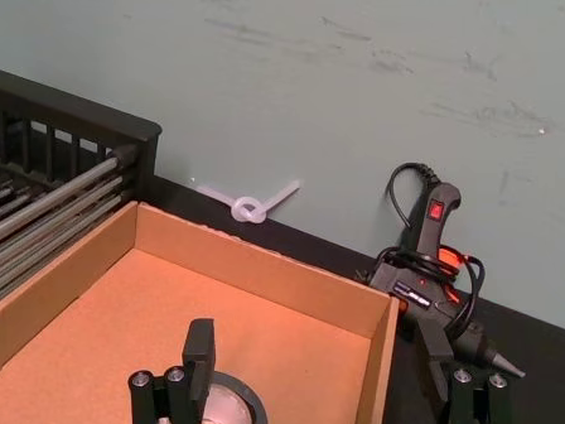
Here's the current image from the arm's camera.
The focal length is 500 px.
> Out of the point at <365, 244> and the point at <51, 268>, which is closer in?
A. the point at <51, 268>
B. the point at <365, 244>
A
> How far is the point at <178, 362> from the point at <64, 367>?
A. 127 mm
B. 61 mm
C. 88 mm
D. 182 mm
B
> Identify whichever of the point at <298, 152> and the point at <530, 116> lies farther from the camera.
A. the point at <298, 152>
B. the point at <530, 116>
A
